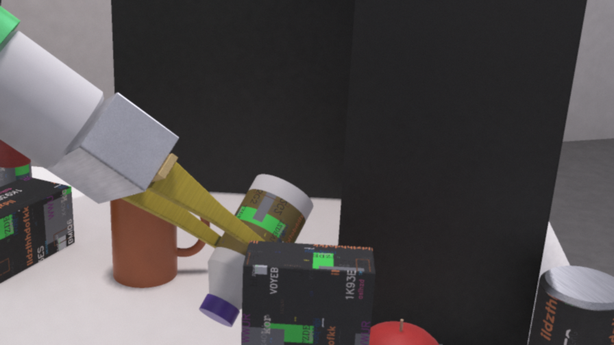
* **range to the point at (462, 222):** 679 millimetres
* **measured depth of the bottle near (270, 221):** 589 millimetres
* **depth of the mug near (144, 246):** 785 millimetres
